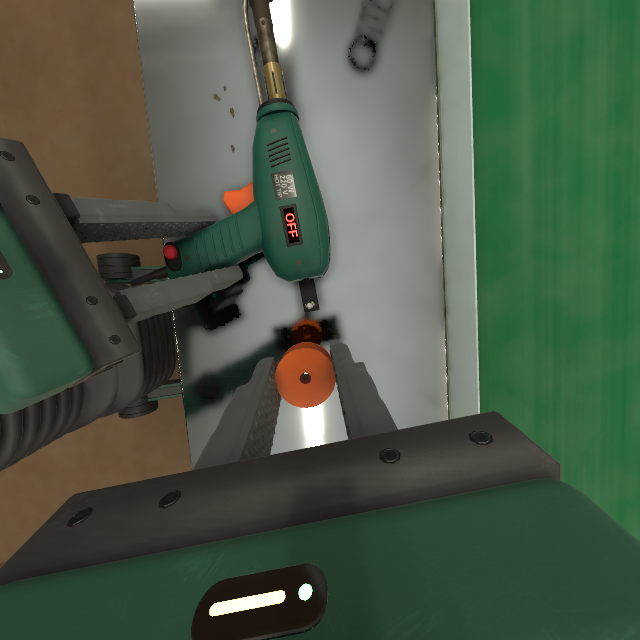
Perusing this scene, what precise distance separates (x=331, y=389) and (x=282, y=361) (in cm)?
3.3

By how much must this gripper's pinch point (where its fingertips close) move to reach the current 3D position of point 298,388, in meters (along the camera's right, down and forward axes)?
(-0.004, 0.009, -0.016)

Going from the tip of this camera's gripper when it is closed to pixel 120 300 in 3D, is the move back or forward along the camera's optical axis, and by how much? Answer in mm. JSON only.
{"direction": "back", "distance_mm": 33}

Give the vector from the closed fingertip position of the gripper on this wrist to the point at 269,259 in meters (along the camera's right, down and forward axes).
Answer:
(-0.031, -0.079, 0.038)

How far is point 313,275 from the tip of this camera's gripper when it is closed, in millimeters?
79

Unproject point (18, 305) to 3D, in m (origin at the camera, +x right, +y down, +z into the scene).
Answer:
(-0.118, -0.006, 0.110)

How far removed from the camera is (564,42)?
0.238m

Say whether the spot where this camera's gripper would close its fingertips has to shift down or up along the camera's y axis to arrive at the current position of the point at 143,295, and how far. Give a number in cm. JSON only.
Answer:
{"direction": "up", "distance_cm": 4.5}

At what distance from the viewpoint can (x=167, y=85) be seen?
0.238 metres

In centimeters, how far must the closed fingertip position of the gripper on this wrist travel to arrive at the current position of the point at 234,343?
10.5

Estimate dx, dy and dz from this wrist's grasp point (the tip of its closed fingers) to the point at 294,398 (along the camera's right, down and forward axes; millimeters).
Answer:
(-6, 16, -16)

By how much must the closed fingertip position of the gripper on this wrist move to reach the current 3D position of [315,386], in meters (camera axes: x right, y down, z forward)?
(0.007, 0.008, -0.017)

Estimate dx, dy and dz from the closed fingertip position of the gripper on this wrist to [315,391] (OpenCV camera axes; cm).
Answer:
(0.6, 1.1, -1.6)

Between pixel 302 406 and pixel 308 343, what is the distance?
40 millimetres

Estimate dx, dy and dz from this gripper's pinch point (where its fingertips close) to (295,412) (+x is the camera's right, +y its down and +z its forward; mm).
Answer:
(-14, 57, 86)

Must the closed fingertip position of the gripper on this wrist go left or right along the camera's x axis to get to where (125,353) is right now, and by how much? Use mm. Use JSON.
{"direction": "left", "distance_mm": 84}

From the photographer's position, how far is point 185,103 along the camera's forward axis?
9.46 inches

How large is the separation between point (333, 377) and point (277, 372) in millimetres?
33

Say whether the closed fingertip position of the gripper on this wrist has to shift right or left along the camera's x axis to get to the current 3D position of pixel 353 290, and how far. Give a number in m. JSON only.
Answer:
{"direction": "right", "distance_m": 0.040}

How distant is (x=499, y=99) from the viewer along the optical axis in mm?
240
